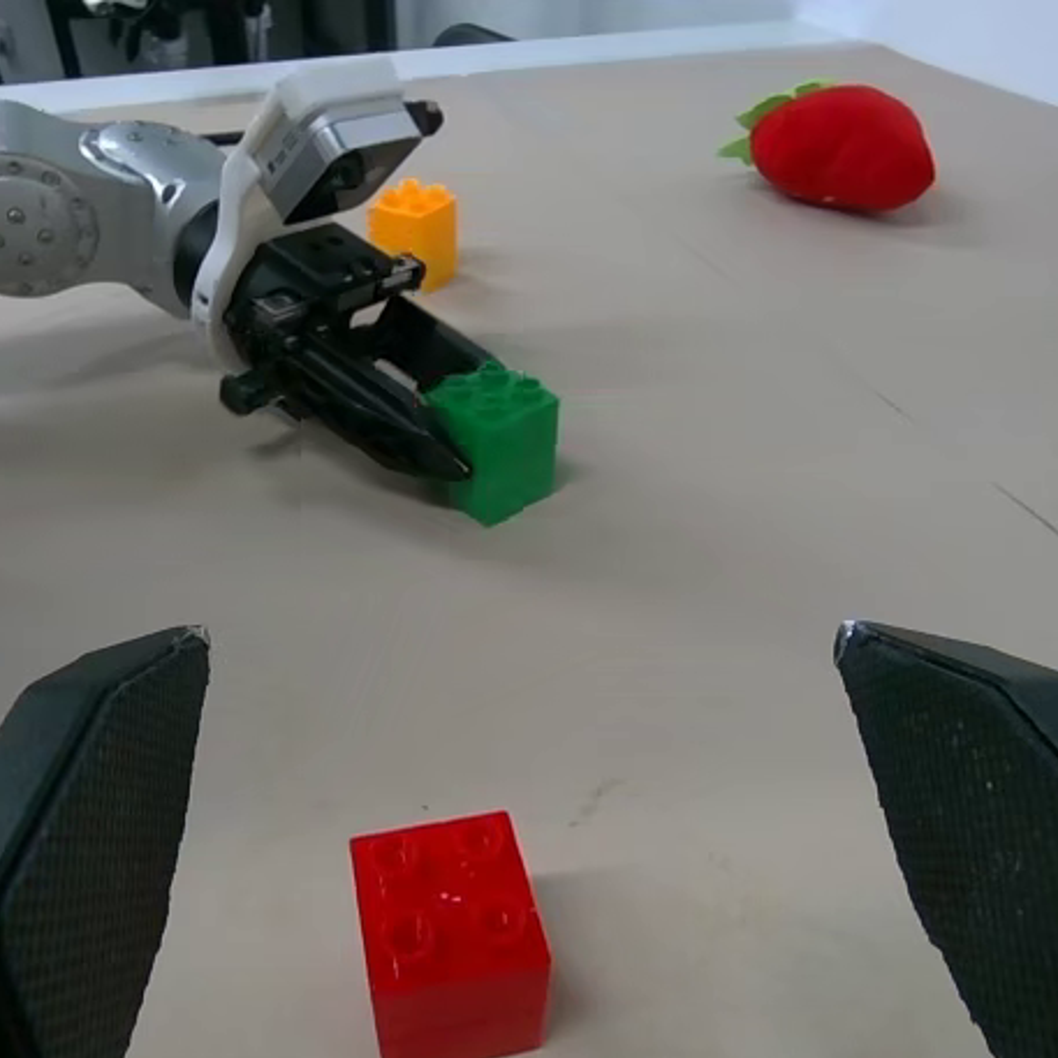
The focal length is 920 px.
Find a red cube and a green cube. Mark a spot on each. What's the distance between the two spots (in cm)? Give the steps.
Red cube: pixel (452, 924), depth ≈ 15.5 cm
Green cube: pixel (498, 415), depth ≈ 28.4 cm
Offset in the image plane ≈ 10.7 cm
Depth offset = 28.4 − 15.5 = 12.9 cm
Total distance = √(offset in the image plane² + depth offset²) = √(10.7² + 12.9²) = 16.8 cm
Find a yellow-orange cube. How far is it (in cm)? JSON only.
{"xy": [410, 218], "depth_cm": 41.9}
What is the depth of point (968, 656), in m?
0.082
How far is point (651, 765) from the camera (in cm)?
22.1
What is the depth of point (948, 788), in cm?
8.1
